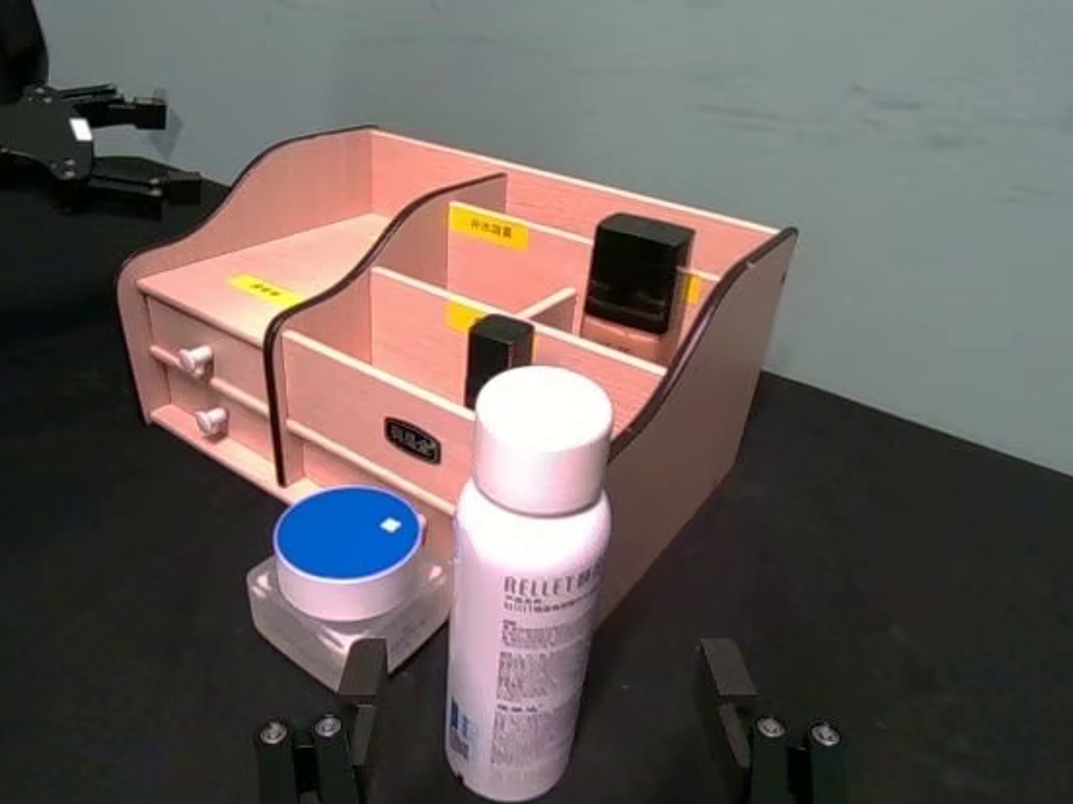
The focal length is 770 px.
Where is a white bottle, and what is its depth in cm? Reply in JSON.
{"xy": [532, 509], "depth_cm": 19.3}
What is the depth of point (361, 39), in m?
0.644
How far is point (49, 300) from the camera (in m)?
0.549
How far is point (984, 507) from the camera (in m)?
0.414
